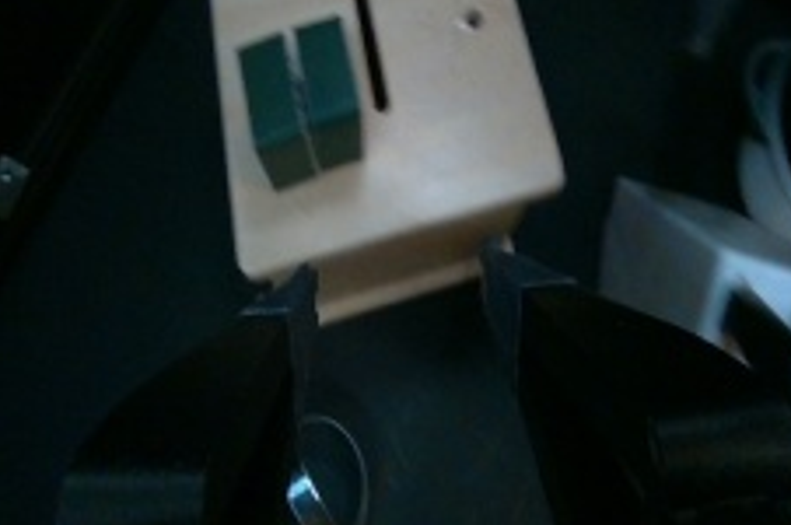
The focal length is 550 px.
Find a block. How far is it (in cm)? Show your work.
Location: (274, 117)
Opposite edges: (251, 118), (295, 107)
Size in the image = sqrt((295 - 251)^2 + (118 - 107)^2) = 45 px
True size: about 1.8 cm
Distance = focal length * true size / size in the image = 550 * 1.8 / 45 = 22.0 cm
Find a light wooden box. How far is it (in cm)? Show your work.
Location: (463, 141)
Opposite edges: (224, 132), (527, 56)
Size in the image = sqrt((527 - 224)^2 + (132 - 56)^2) = 312 px
True size: about 14.7 cm
Distance = focal length * true size / size in the image = 550 * 14.7 / 312 = 25.9 cm
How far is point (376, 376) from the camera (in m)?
0.34
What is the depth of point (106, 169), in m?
0.37
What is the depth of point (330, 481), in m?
0.32
